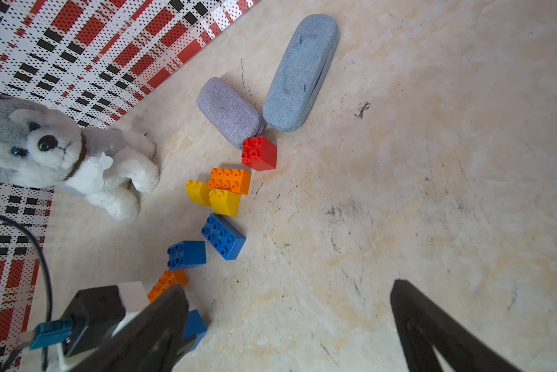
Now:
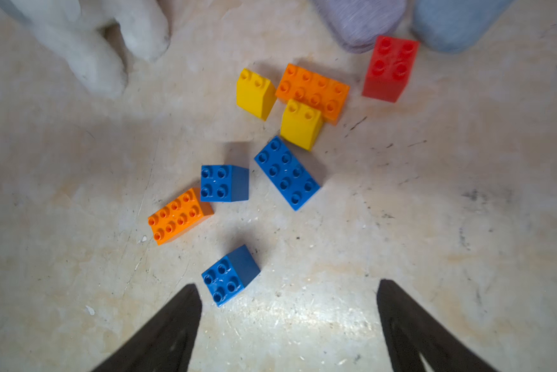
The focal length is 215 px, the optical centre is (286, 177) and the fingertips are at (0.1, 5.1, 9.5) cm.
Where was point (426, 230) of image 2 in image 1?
[311, 247]
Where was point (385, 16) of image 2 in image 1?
[246, 128]
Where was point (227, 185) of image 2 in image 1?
[181, 255]
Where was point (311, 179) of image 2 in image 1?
[231, 235]
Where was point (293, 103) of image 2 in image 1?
[212, 191]
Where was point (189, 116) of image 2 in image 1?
[171, 217]
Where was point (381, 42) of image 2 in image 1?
[243, 143]
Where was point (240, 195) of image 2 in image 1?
[193, 260]
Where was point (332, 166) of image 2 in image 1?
[250, 221]
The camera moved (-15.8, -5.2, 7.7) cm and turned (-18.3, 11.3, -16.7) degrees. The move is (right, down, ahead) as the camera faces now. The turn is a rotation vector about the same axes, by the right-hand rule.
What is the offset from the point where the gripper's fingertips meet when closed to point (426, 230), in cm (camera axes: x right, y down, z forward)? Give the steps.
Same point in image 1: (311, 247)
Lens distortion: small
With the camera's turn undone = (311, 247) rotated by (18.3, -11.3, 16.7) degrees = (258, 175)
Shift in x = 258 - 426 = -168 px
Pixels from centre = 258 - 286 = -28 px
Depth = (focal length * move right - pixels from centre * move ahead) / shift = (215 * (-15.8) - (-28) * 7.7) / (-168) = (-3397 - (-215.6)) / (-168) = -3181.4 / (-168) = 18.9 cm
Right of the camera ~ 12.3 cm
Down from the camera ~ 4.3 cm
Offset = (right, down, depth) - fingertips = (12.3, 4.3, 18.9) - (0.1, 5.1, 9.5) = (12.2, -0.8, 9.4) cm
Is that point where the fingertips would close? no
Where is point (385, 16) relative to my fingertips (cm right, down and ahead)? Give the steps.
Same point in image 1: (246, 128)
Lens distortion: small
With the camera's turn undone = (246, 128) rotated by (18.3, -11.3, 16.7) degrees = (221, 23)
Shift in x = 221 - 385 = -164 px
Pixels from centre = 221 - 286 = -65 px
Depth = (focal length * move right - pixels from centre * move ahead) / shift = (215 * (-15.8) - (-65) * 7.7) / (-164) = (-3397 - (-500.5)) / (-164) = -2896.5 / (-164) = 17.7 cm
Right of the camera ~ 8.2 cm
Down from the camera ~ -12.4 cm
Offset = (right, down, depth) - fingertips = (8.2, -12.4, 17.7) - (0.1, 5.1, 9.5) = (8.1, -17.5, 8.2) cm
Is that point where the fingertips would close? no
